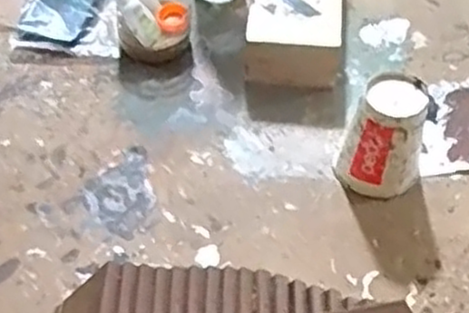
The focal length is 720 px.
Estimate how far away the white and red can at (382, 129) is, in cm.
75.5
